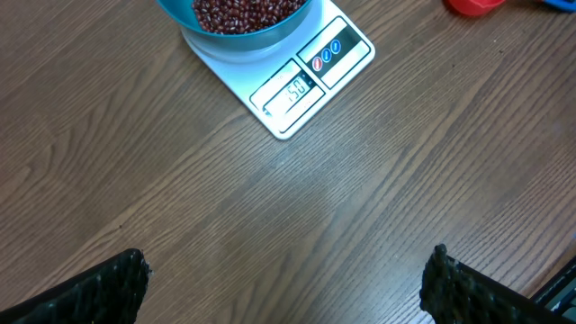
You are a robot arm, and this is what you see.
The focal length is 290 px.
To line the hand up with the scale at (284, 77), how far left or right, and how far up or down? Report lengths in inches.
Answer: Left: 0.2 in and up: 0.5 in.
Does the TCP fall short of the scale after 7 in along its heading?
(A) Yes
(B) No
Answer: (A)
